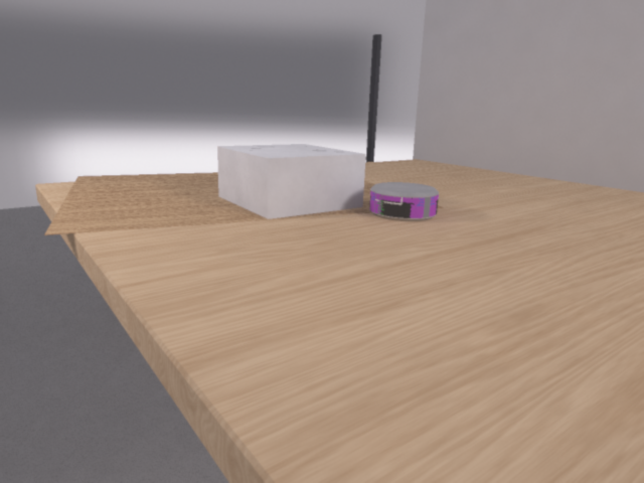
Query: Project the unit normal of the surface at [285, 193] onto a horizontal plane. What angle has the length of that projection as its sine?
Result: 90 deg.
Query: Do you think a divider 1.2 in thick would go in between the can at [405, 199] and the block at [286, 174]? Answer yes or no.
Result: No.
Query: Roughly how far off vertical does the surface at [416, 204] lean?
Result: 0 deg.
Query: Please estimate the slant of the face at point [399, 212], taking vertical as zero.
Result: 1 deg.
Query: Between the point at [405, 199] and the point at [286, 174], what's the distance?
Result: 5.6 in.
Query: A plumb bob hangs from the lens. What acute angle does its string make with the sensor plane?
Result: 17 deg.
